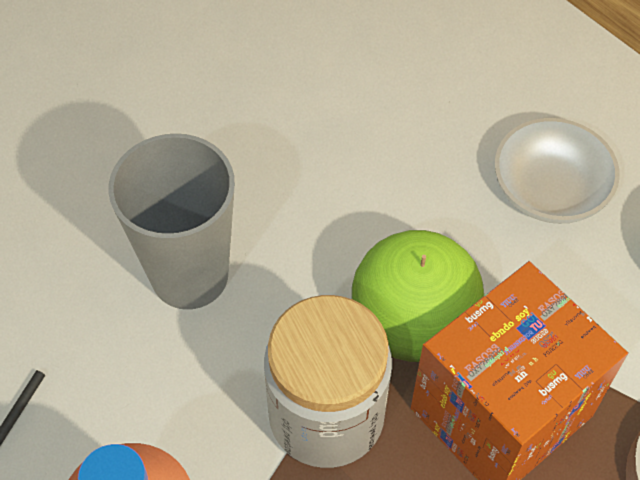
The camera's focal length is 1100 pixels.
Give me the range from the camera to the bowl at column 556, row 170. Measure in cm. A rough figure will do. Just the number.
77
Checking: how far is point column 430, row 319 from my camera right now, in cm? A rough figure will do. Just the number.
64
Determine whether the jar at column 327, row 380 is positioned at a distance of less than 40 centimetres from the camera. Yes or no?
No.
